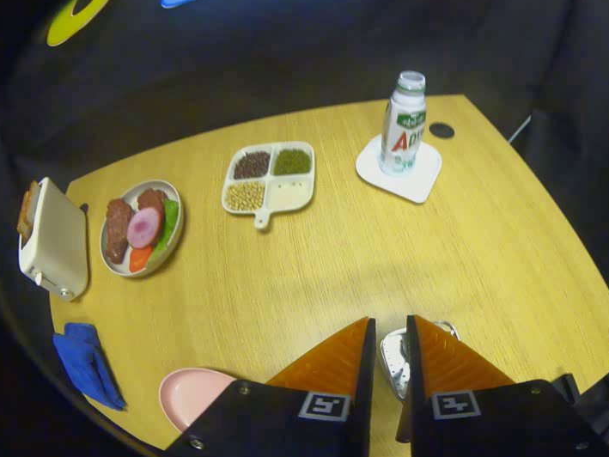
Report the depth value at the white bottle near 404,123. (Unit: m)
0.349 m

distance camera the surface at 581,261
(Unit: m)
0.315 m

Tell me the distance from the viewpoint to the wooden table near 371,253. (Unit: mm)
395 mm

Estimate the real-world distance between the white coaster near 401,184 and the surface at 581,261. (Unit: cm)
38.1 cm

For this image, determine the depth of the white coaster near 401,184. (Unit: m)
0.452 m

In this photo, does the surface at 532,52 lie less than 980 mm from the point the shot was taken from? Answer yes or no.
yes

